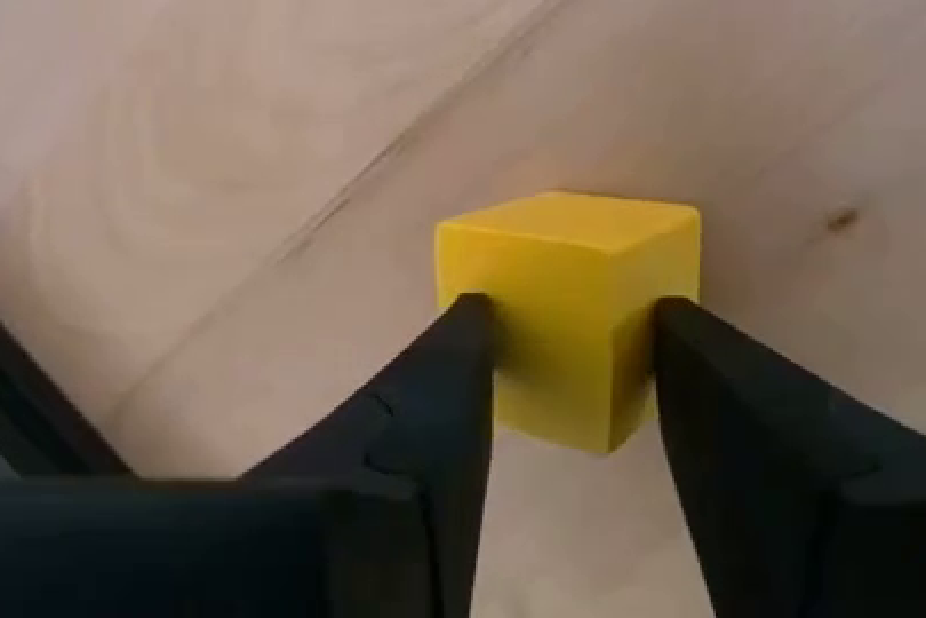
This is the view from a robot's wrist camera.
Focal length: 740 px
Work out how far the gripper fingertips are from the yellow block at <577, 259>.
21 mm
